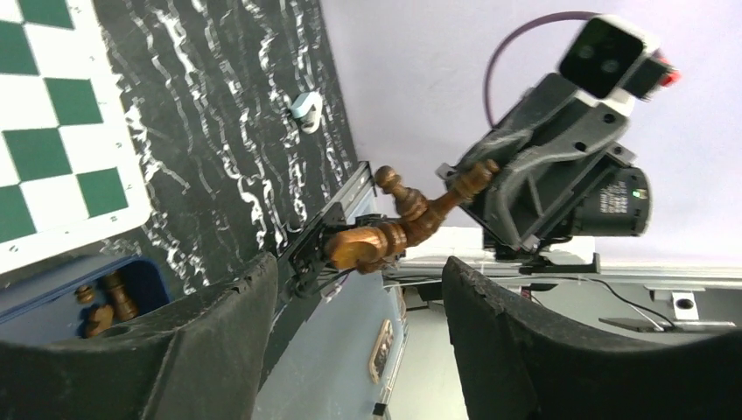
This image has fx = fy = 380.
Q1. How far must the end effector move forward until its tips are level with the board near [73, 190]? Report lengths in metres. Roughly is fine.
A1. 0.12 metres

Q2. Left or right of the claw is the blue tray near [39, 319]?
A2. left

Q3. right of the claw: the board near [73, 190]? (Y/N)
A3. N

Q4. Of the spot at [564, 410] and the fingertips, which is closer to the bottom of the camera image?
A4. the spot at [564, 410]

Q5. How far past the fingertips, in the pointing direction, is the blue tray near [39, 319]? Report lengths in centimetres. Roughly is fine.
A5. 3 centimetres

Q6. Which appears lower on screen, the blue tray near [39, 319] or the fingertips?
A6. the blue tray near [39, 319]

